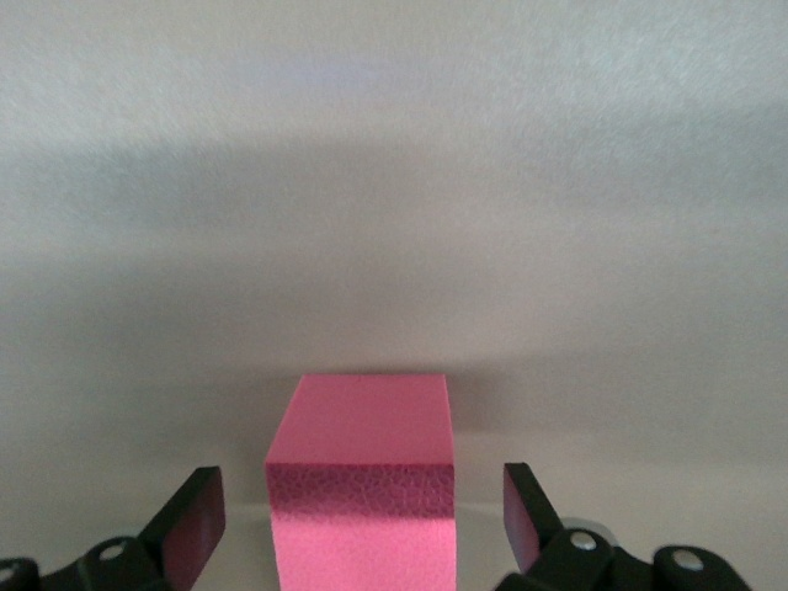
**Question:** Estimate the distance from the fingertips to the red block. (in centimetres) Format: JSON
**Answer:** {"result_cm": 2.6}

